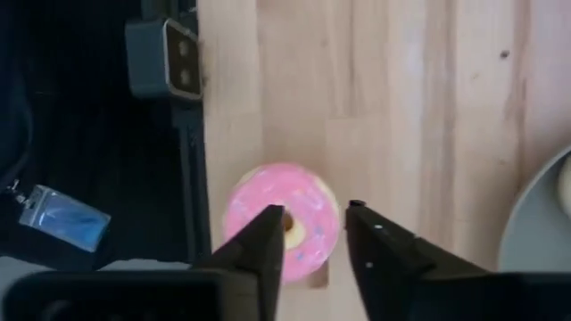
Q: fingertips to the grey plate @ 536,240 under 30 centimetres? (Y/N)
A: Y
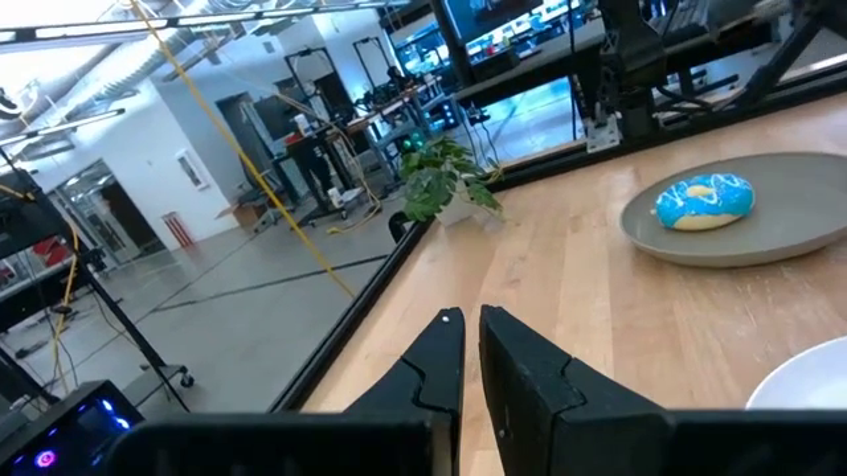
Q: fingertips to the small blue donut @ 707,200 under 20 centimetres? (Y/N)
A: N
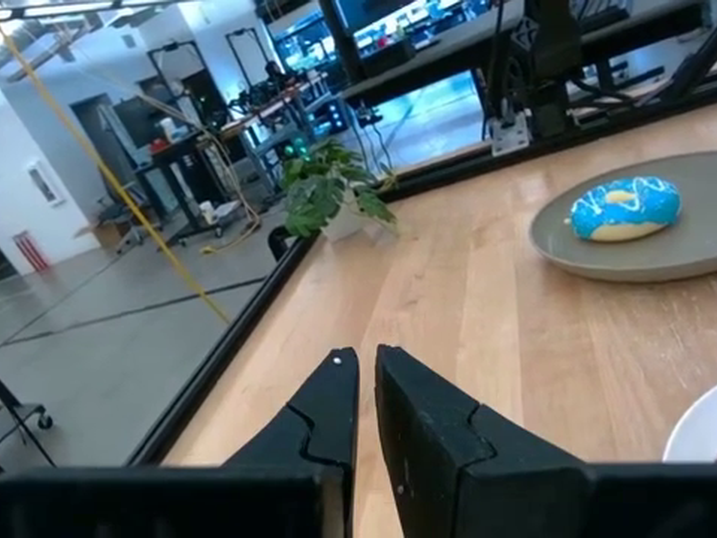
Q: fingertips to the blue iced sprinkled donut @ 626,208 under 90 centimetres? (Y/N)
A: Y
